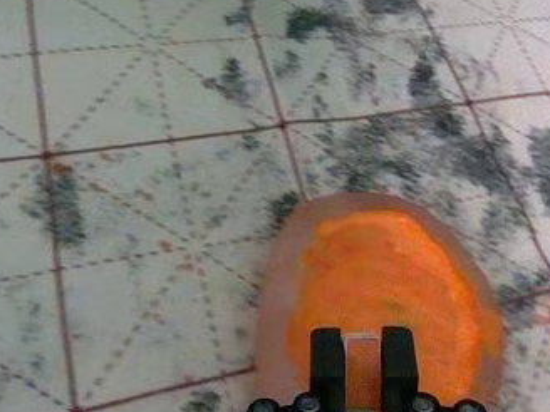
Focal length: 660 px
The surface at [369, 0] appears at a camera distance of 342 millimetres.
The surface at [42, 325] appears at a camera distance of 237 millimetres.
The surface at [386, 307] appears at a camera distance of 246 millimetres.
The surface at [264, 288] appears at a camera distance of 242 millimetres.
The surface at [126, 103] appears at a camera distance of 284 millimetres.
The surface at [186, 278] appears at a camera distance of 253 millimetres.
